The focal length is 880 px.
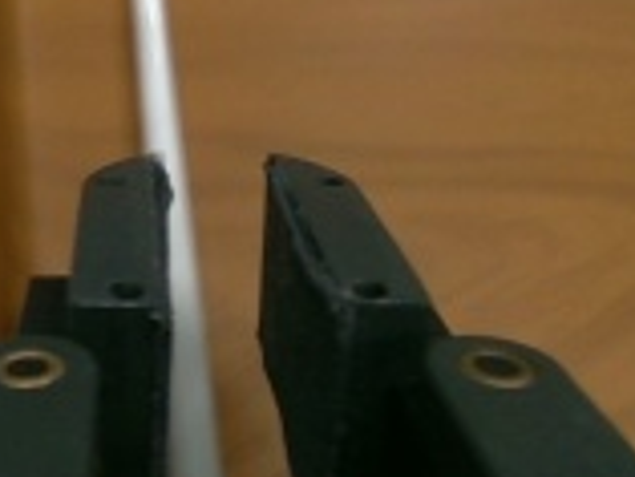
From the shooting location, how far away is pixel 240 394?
0.119 m

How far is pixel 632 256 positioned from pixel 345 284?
0.089 meters

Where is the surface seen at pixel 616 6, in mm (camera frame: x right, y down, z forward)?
(58, -46, 188)

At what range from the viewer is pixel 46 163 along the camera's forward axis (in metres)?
0.128

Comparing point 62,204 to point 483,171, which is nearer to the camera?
point 62,204

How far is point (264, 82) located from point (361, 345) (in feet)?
0.270

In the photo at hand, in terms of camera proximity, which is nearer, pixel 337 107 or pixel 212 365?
pixel 212 365

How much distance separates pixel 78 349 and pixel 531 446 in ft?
0.111

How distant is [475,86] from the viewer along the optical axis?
164mm

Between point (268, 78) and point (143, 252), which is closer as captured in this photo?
point (143, 252)

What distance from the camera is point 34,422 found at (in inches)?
2.41

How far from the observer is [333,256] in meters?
0.082

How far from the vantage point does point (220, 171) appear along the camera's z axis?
5.40 inches

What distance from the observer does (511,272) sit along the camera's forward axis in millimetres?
144

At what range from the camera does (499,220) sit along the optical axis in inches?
5.87

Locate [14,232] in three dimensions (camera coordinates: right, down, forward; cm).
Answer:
(-4.3, -0.1, 11.9)

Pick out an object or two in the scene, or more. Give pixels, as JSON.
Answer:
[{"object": "white chopstick", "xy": [167, 159]}]

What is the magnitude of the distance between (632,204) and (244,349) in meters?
0.075
